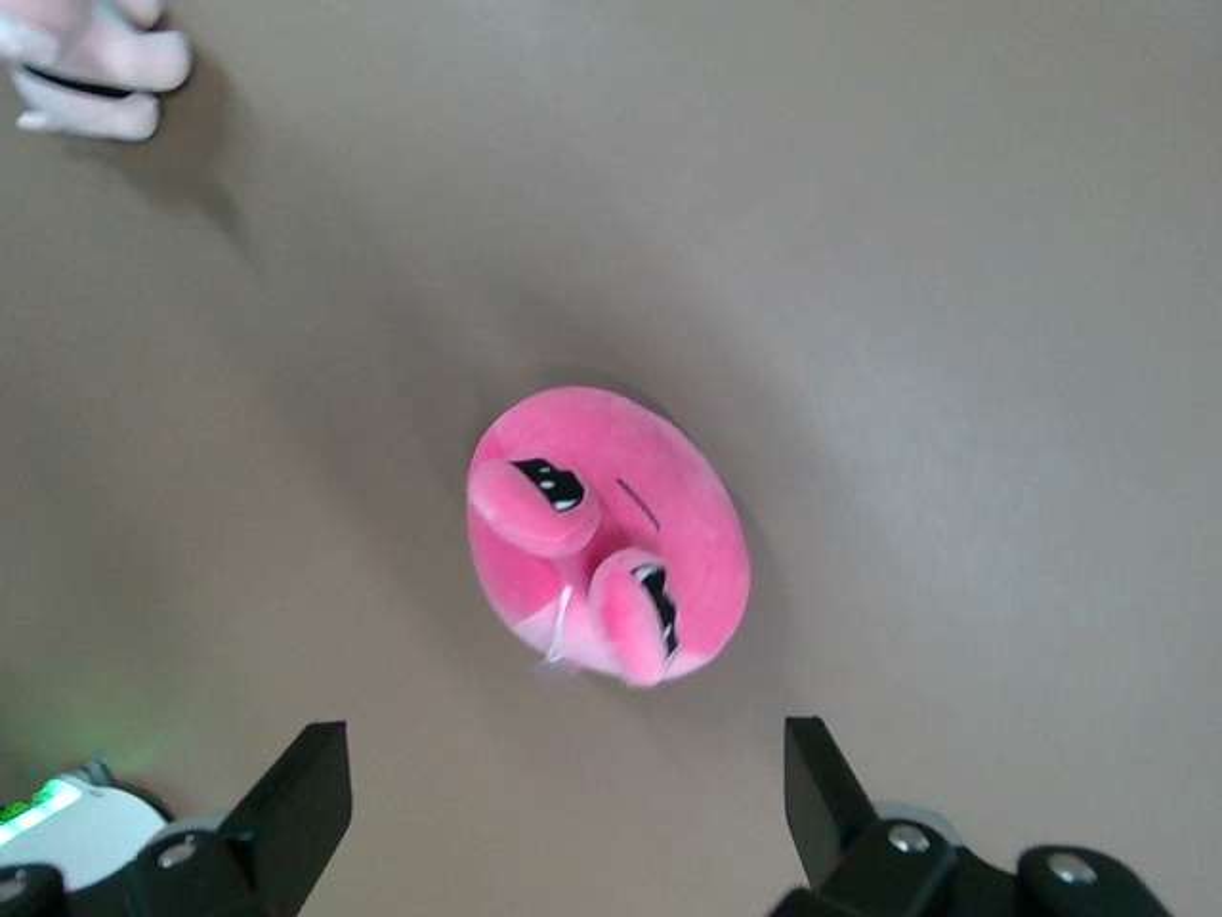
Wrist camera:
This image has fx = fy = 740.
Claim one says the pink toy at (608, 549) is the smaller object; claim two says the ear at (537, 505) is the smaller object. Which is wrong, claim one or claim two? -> Claim one
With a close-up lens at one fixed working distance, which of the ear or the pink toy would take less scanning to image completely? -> The ear
